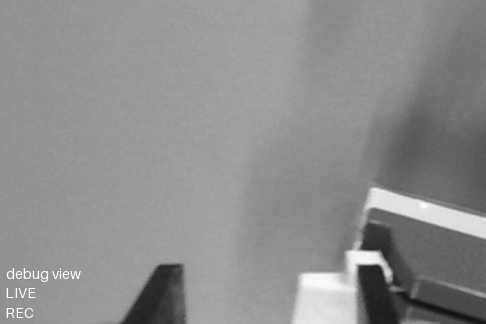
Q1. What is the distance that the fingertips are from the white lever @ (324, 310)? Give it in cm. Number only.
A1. 1.8

